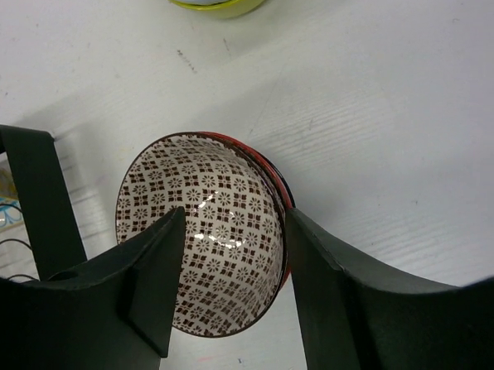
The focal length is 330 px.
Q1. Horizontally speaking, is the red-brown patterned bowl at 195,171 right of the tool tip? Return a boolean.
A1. false

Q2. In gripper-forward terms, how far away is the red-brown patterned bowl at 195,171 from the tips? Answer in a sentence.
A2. Ignoring sideways offset, the red-brown patterned bowl at 195,171 is ahead of the fingertips along the gripper's pointing direction by 1.9in.

